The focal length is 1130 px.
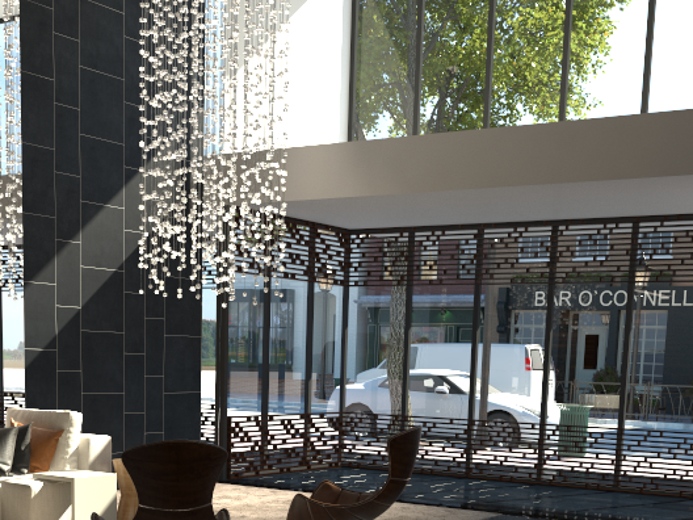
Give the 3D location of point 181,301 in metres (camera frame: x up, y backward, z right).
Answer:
(-0.41, -11.39, -1.62)

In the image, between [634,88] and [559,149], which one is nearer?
[559,149]

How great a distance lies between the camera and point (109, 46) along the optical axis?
35.2 feet

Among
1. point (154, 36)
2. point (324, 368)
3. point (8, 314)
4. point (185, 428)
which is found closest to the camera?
point (8, 314)

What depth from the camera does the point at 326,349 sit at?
44.4 ft

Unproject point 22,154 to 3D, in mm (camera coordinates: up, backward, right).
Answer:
(838, -9803, -2673)

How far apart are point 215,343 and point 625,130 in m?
4.52

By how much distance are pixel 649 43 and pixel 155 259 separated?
553 cm

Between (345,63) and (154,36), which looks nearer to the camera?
(154,36)

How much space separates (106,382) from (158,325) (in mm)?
888

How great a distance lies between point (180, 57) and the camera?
10.2m

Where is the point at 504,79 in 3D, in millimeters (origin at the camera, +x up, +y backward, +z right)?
(1838, -13006, 1679)

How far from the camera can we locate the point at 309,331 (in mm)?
13163

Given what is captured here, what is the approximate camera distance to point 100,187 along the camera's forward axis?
10.5 metres

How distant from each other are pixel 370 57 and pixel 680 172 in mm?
5297

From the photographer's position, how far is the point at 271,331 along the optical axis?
41.4 feet

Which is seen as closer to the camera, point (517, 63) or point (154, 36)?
point (154, 36)

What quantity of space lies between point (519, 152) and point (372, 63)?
4.06 m

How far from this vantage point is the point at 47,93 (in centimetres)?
1008

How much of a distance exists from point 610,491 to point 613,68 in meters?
4.27

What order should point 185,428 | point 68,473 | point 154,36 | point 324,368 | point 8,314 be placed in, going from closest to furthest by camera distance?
point 68,473 < point 8,314 < point 154,36 < point 185,428 < point 324,368

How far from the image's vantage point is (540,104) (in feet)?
41.8

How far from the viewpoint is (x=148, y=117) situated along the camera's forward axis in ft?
36.5
